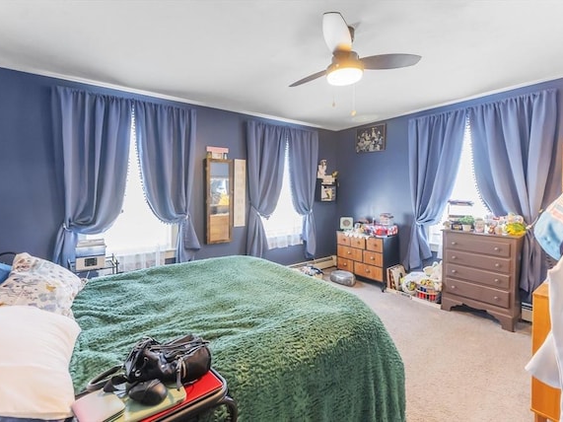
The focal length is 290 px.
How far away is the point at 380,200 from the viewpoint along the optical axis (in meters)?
4.60

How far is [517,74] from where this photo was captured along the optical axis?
2847mm

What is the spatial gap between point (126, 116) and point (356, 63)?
2.39m

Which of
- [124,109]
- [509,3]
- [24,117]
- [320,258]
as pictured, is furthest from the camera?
[320,258]

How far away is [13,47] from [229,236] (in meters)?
2.68

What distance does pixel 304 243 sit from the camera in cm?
483

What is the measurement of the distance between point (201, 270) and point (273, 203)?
6.88 feet

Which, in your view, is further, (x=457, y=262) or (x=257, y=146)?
(x=257, y=146)

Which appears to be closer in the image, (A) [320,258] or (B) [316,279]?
(B) [316,279]

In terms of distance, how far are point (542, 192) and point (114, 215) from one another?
436cm

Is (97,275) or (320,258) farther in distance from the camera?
(320,258)

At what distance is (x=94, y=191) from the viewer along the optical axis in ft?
9.17

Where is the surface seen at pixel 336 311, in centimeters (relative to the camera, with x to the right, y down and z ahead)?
(28, 52, 152)

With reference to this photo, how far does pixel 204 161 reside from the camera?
3606mm

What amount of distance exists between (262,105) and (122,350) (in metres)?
3.21

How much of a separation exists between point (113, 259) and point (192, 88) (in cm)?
197

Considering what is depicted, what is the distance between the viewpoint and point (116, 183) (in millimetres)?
2956

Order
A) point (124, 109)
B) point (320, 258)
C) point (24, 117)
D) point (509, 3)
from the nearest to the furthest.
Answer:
point (509, 3), point (24, 117), point (124, 109), point (320, 258)

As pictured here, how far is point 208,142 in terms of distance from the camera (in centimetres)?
367

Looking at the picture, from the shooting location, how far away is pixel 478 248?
10.2ft

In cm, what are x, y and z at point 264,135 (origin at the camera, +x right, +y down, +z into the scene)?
(-25, -108, 413)

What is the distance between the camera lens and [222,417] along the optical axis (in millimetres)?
921

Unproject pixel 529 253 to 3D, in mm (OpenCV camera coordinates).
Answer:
(2499, 433, 3024)
